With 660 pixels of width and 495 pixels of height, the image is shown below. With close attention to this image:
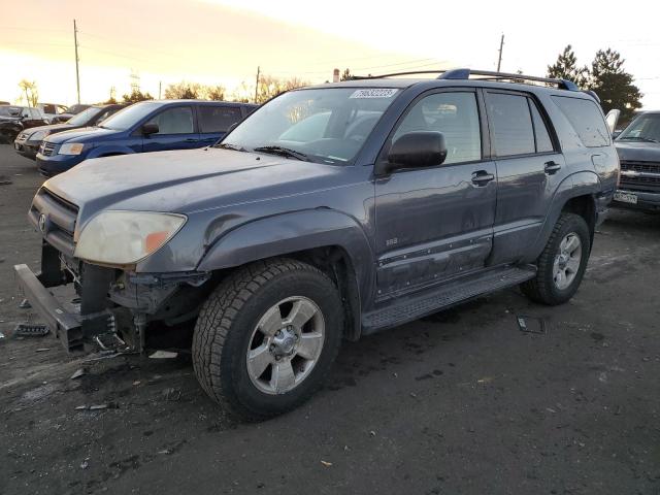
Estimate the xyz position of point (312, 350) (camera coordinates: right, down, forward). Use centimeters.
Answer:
(-10, 59, 295)

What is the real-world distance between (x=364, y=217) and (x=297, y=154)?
663mm

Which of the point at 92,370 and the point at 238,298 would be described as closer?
the point at 238,298

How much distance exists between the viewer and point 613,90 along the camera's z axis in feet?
155

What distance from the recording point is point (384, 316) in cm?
328

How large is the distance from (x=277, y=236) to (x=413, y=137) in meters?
1.02

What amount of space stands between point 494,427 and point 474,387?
0.45 meters

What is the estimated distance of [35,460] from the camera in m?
2.49

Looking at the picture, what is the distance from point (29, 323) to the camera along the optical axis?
4.01m

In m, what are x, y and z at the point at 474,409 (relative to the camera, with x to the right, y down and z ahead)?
(0.86, 0.96, 3.06)

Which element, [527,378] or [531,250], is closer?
[527,378]

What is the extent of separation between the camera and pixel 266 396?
9.11 ft

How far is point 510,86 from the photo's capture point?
4.18m

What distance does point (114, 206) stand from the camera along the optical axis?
8.46 ft

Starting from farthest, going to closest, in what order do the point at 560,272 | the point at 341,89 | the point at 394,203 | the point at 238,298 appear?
the point at 560,272
the point at 341,89
the point at 394,203
the point at 238,298

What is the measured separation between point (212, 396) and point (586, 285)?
4484mm

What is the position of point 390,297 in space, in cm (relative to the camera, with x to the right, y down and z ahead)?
(39, 32, 335)

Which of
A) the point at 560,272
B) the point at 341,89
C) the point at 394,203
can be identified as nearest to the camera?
the point at 394,203

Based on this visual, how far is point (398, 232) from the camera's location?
10.5 feet

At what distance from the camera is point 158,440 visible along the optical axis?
8.75 feet

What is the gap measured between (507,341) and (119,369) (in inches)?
113

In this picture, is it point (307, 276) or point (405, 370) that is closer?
point (307, 276)

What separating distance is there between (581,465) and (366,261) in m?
1.53
